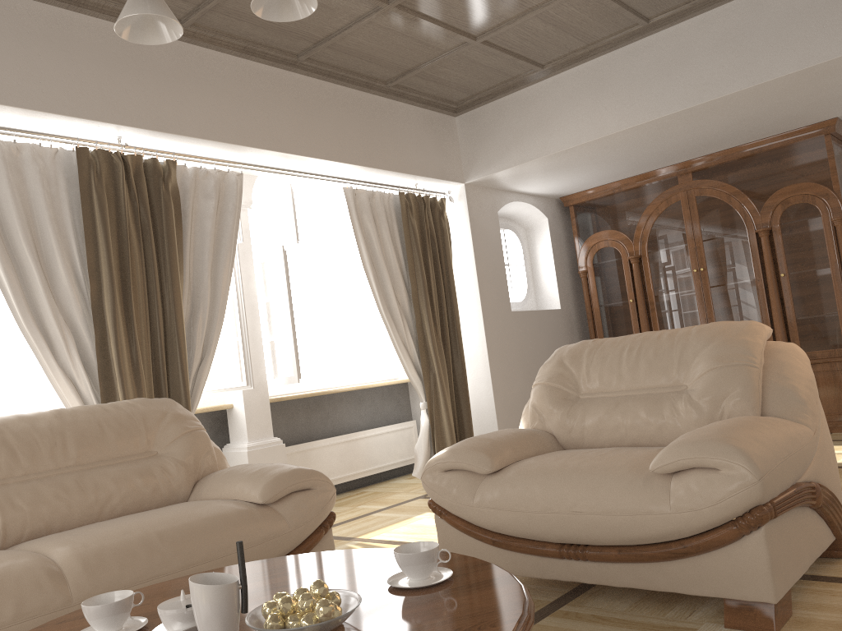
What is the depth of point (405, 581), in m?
1.639
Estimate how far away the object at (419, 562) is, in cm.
164.3
